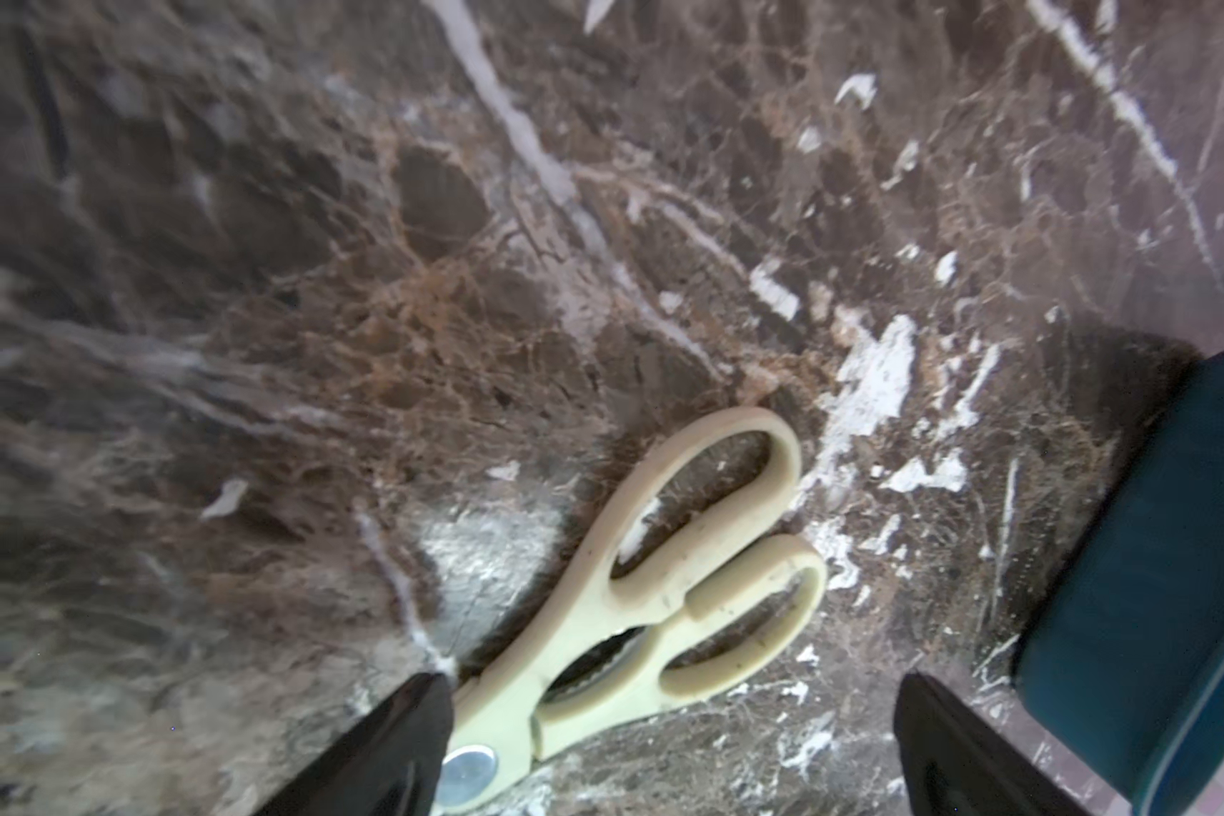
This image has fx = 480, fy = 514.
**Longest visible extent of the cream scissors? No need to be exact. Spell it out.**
eleven centimetres

